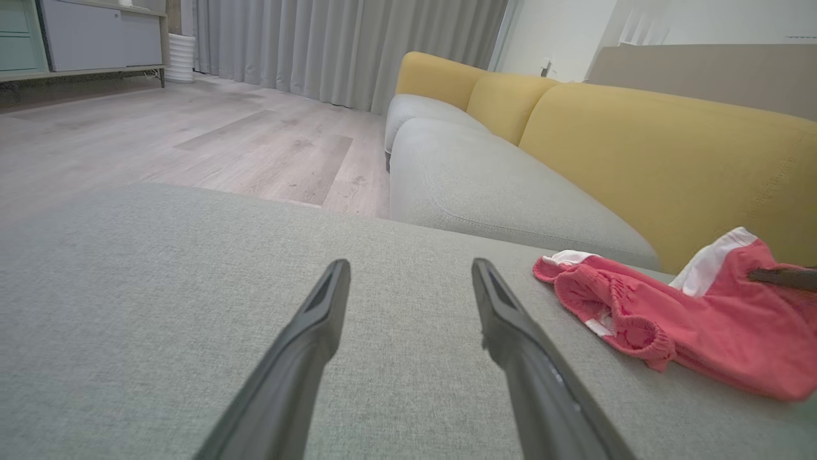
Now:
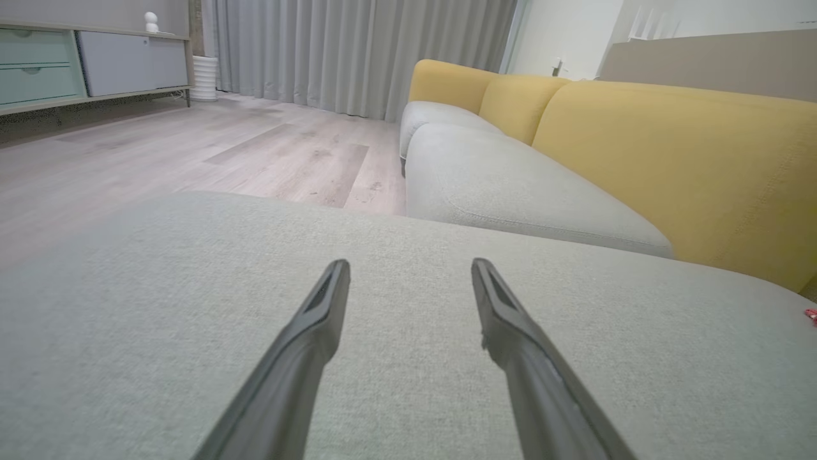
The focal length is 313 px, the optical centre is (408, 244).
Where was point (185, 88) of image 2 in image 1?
[159, 67]
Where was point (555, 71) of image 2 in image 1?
[544, 72]
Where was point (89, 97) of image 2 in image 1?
[52, 72]
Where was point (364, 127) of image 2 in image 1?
[349, 118]
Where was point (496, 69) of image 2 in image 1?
[485, 66]
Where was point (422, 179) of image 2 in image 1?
[407, 176]
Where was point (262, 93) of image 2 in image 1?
[242, 77]
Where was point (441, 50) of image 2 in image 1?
[430, 43]
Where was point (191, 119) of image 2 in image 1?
[163, 101]
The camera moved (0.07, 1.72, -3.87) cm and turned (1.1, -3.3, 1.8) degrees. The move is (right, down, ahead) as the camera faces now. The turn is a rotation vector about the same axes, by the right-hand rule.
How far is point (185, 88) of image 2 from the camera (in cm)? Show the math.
Match in image 1: (159, 67)
Lens distortion: too large to triangulate
Estimated depth ≈ 225.7 cm
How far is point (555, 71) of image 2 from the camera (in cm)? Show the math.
Match in image 1: (544, 72)
Lens distortion: small
With the camera's turn undone = (544, 72) rotated by (-1.1, 3.3, -1.8) degrees = (559, 71)
Parallax in x = 559 - 555 = 4 px, too small to triangulate
Estimated depth ≈ 205.7 cm
